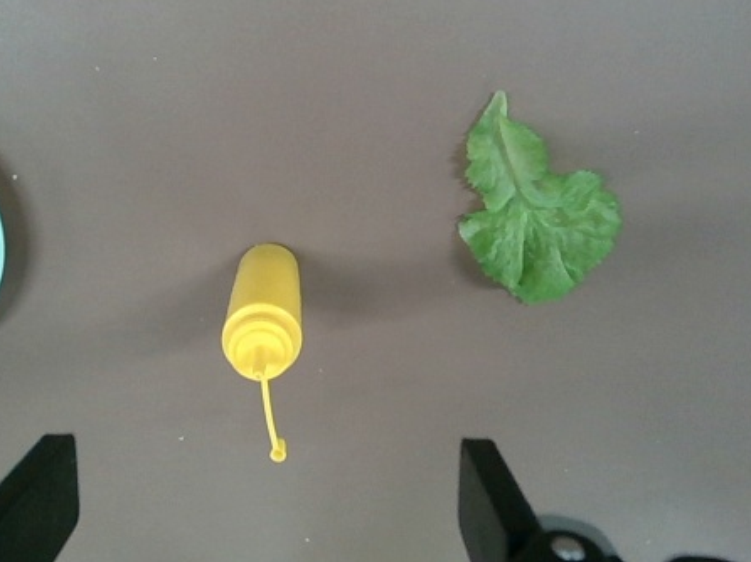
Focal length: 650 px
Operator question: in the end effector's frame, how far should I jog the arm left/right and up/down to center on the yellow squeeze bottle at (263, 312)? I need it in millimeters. 19mm to the left, 22mm down.
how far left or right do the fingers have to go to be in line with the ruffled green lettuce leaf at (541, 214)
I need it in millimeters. 189mm to the right.
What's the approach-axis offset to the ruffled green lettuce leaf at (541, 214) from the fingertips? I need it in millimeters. 348mm.
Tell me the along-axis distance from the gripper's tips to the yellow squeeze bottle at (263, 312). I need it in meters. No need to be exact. 0.22m.
